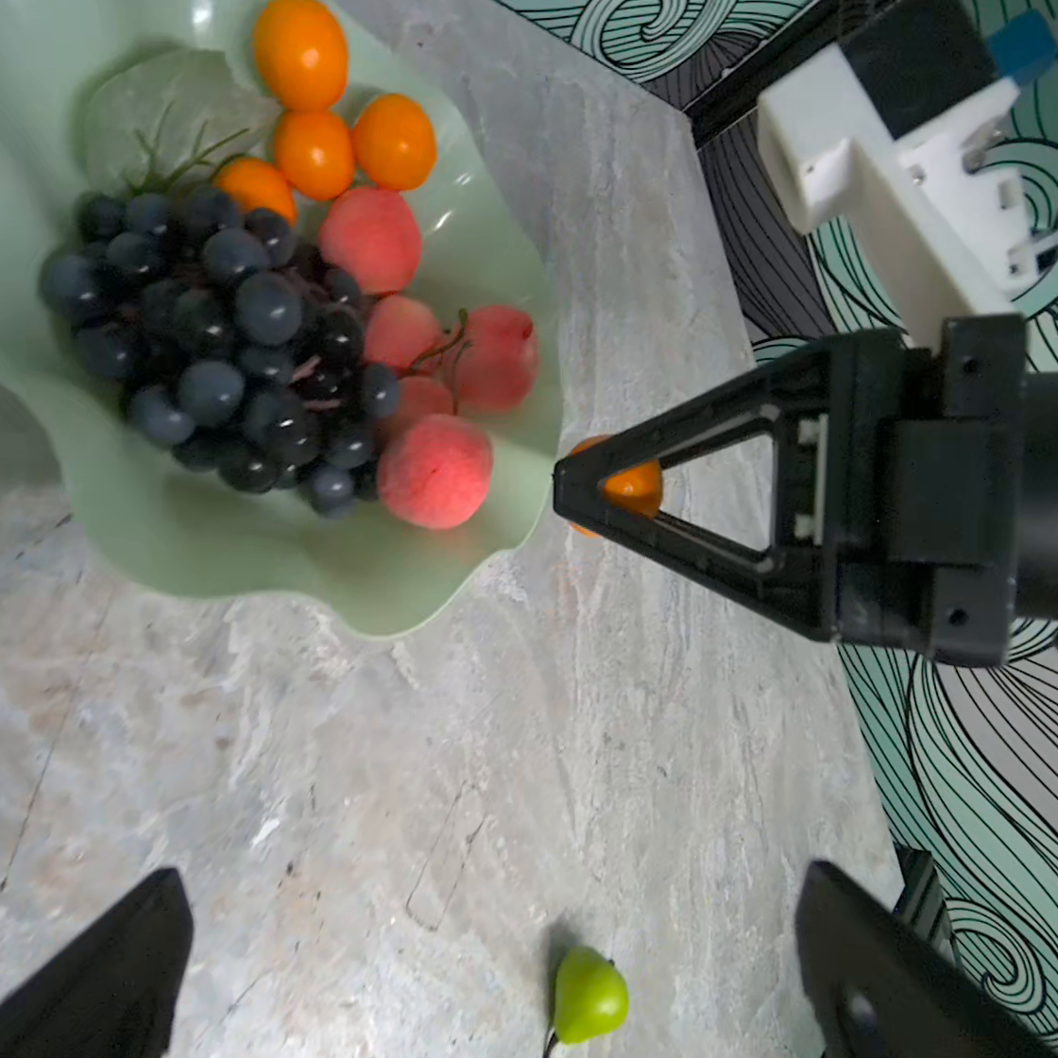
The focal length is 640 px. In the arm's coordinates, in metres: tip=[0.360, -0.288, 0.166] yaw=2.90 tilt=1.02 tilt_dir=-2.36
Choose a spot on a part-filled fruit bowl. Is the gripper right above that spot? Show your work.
Part-filled fruit bowl: at (122, 133)
Spot straight below the gripper: (179, 835)
Error right in the image: about -0.060 m
Error up in the image: about 0.197 m
Image right, in the arm's axes = (cos(yaw), sin(yaw)) = (cos(2.90), sin(2.90)) = (-0.971, 0.239)
Image up, in the arm's axes = (-sin(yaw), cos(yaw)) = (-0.239, -0.971)
Move = error right * image right + error up * image up = -0.060 * (-0.971, 0.239) + 0.197 * (-0.239, -0.971) = (0.011, -0.206) m
Goal = tip + move = (0.360, -0.288) + (0.011, -0.206) = (0.371, -0.494) m
Length of the move = sqrt(0.011^2 + (-0.206)^2) = 0.206 m
Lined up (within 0.02 m)? 0.206 >= 0.02, so no
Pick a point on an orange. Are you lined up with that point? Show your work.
Orange: at (298, 39)
Spot straight below the gripper: (179, 835)
Error right in the image: about -0.020 m (measured in the arm's xy plane; from this camera angle, the point appears right of the landing spot)
Error up in the image: about 0.239 m
Image right, in the arm's axes = (cos(yaw), sin(yaw)) = (cos(2.90), sin(2.90)) = (-0.971, 0.239)
Image up, in the arm's axes = (-sin(yaw), cos(yaw)) = (-0.239, -0.971)
Move = error right * image right + error up * image up = -0.020 * (-0.971, 0.239) + 0.239 * (-0.239, -0.971) = (-0.038, -0.237) m
Goal = tip + move = (0.360, -0.288) + (-0.038, -0.237) = (0.322, -0.525) m
Length of the move = sqrt((-0.038)^2 + (-0.237)^2) = 0.240 m
Lined up (within 0.02 m)? 0.240 >= 0.02, so no
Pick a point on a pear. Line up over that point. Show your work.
Pear: at (588, 983)
Spot straight below the gripper: (179, 835)
Error right in the image: about 0.172 m
Error up in the image: about -0.065 m
Image right, in the arm's axes = (cos(yaw), sin(yaw)) = (cos(2.90), sin(2.90)) = (-0.971, 0.239)
Image up, in the arm's axes = (-sin(yaw), cos(yaw)) = (-0.239, -0.971)
Move = error right * image right + error up * image up = 0.172 * (-0.971, 0.239) + (-0.065) * (-0.239, -0.971) = (-0.151, 0.104) m
Goal = tip + move = (0.360, -0.288) + (-0.151, 0.104) = (0.209, -0.184) m
Length of the move = sqrt((-0.151)^2 + 0.104^2) = 0.183 m
Lined up to begin with (within 0.02 m)? 0.183 >= 0.02, so no
